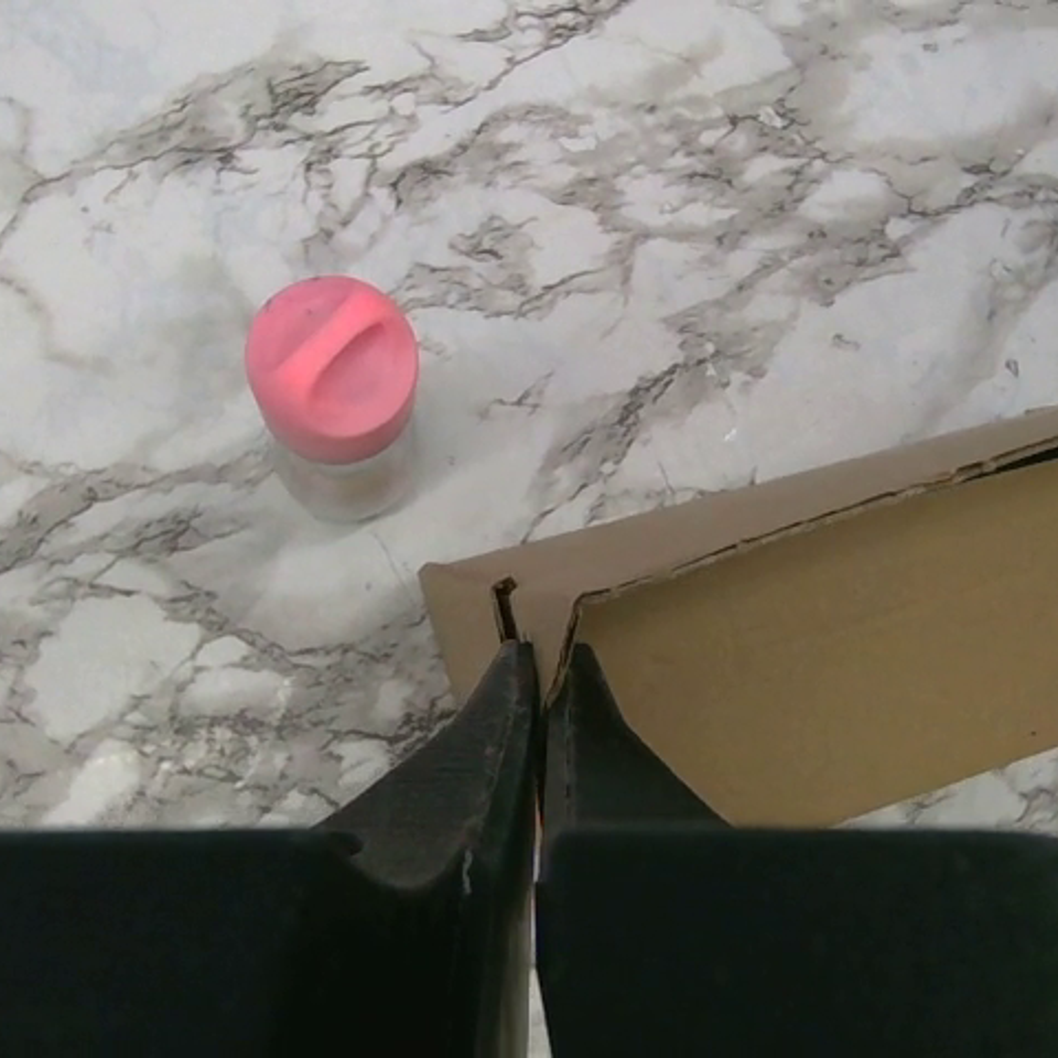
1. Is the pink cap at (331, 351) narrow enough to fit in the gripper, which opens to 2 cm?
No.
2. In screen terms, is the box at (878, 622) up or down from the pink cap at (331, 351)?
Down.
3. To reach the box at (878, 622), does the pink cap at (331, 351) need to go left or right, judging by the image?
Right.
